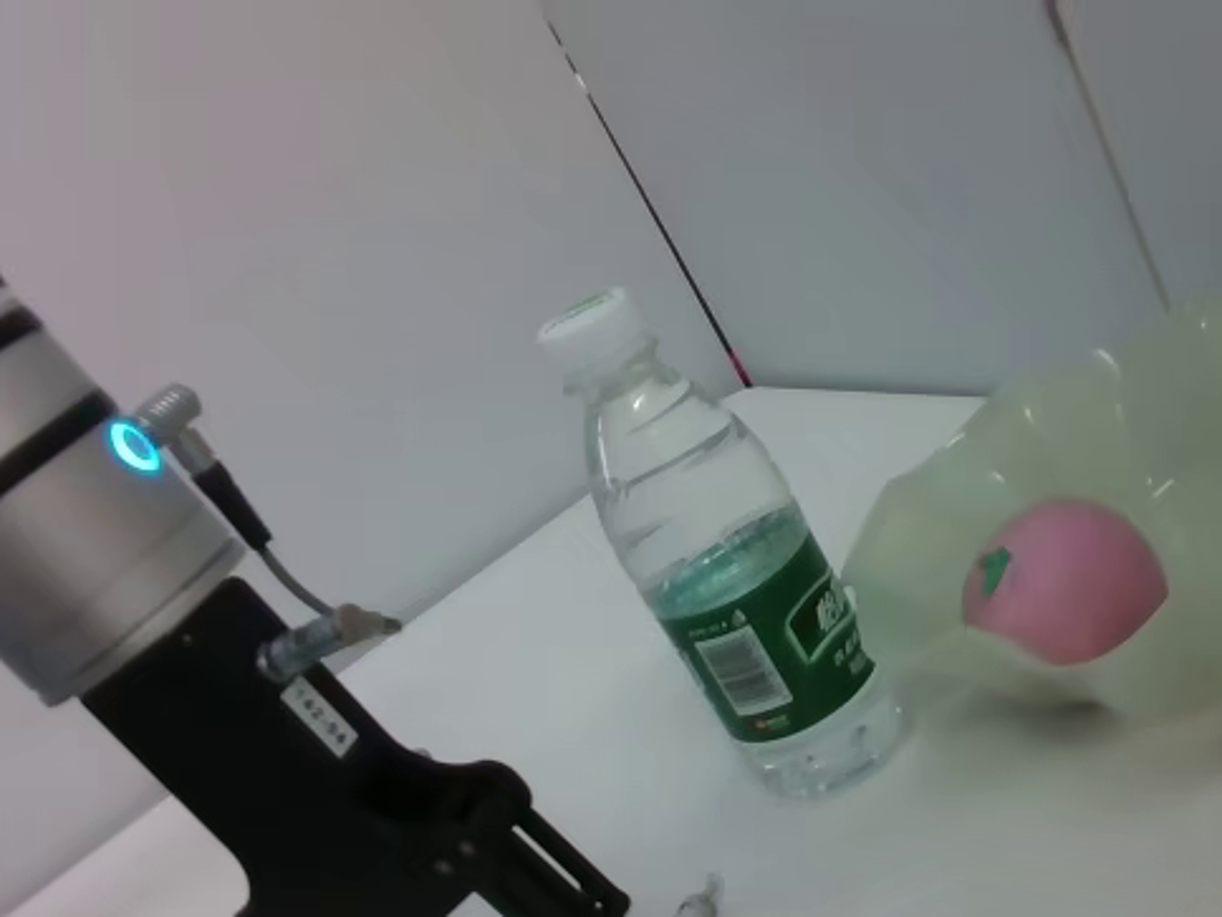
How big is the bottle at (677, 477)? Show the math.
Actual size ≈ 17.9 cm
Edge pixels: (581, 306), (848, 781)
Size in pixels = √((848 - 581)² + (781 - 306)²) = 545 px
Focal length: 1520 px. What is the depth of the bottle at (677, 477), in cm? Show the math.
Distance = focal length × actual size / size in pixels = 1520 × 17.9 / 545 = 49.9 cm
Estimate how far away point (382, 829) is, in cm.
37.9
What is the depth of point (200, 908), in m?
0.687
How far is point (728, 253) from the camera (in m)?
0.881
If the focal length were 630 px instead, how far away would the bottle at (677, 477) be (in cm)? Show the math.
Distance = focal length × actual size / size in pixels = 630 × 17.9 / 545 = 20.7 cm
